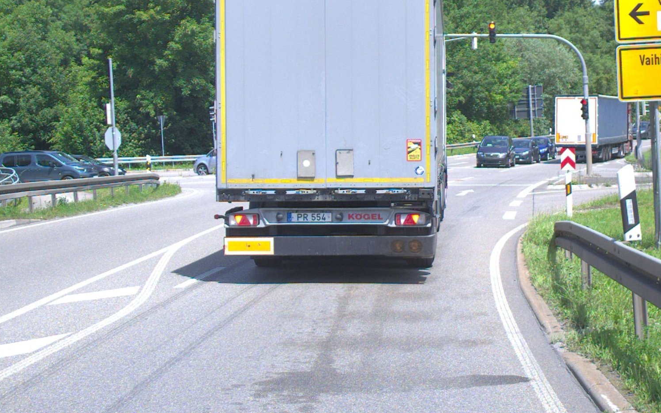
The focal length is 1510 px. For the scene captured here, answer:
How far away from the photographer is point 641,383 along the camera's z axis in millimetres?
9385

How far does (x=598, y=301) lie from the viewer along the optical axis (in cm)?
1270

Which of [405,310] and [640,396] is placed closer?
[640,396]

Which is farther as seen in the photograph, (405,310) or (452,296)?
(452,296)

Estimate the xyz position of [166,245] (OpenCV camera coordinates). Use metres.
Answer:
(-2.68, 0.62, 24.67)

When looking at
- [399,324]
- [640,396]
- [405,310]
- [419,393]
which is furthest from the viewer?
[405,310]

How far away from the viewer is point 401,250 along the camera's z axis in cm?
1701

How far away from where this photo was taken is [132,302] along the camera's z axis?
15.7 metres

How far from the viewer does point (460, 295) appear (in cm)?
1657

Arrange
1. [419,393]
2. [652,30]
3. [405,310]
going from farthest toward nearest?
1. [652,30]
2. [405,310]
3. [419,393]

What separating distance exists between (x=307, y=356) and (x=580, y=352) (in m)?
2.10

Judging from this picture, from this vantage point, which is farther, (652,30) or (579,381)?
(652,30)

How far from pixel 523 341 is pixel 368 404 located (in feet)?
11.2

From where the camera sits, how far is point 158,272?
19314 millimetres

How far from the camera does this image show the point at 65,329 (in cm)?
1333

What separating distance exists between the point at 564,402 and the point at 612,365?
0.87 meters

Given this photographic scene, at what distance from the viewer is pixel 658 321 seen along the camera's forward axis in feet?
36.0

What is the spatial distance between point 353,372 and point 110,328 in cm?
352

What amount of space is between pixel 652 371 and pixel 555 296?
19.2ft

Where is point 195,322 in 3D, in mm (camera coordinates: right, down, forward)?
(-1241, 1062, 13911)

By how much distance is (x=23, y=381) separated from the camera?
10302 millimetres

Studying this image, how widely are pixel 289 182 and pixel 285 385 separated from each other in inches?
281

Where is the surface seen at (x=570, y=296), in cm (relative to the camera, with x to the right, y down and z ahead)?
(236, 88, 1487)
